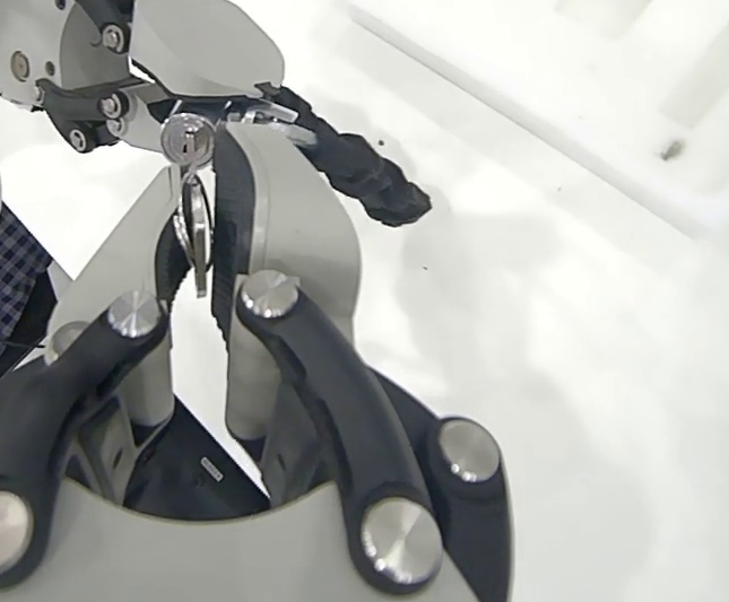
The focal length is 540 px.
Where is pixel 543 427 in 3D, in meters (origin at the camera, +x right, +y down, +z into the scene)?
(0.122, 0.086, 0.452)

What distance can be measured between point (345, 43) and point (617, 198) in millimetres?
246

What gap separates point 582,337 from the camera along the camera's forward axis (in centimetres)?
44.3

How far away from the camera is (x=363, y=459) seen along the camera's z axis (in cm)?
7.1

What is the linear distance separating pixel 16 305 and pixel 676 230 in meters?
0.728

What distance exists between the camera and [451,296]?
457 millimetres

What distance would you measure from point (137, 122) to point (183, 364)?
0.364 m

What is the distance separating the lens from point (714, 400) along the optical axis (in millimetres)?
430

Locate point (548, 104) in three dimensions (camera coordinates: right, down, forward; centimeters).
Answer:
(13.2, -14.0, 40.2)

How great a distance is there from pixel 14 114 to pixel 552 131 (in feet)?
1.837

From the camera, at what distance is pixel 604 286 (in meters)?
0.438

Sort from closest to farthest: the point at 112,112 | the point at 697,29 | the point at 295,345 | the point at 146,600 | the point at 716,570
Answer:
1. the point at 146,600
2. the point at 295,345
3. the point at 112,112
4. the point at 697,29
5. the point at 716,570

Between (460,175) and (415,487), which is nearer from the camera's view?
(415,487)

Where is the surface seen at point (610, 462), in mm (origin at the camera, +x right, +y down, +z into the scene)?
(164, 106, 446)

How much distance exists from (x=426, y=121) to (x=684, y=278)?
20.9 centimetres

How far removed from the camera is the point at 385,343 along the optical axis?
470mm

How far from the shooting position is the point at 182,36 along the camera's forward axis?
0.141 metres

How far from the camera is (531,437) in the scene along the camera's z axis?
454 millimetres

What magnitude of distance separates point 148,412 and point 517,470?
0.408 metres

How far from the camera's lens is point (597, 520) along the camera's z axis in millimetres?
449

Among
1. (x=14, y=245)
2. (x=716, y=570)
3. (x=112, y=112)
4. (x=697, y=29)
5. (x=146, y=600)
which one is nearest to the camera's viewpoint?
(x=146, y=600)

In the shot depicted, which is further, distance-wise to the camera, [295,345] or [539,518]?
[539,518]
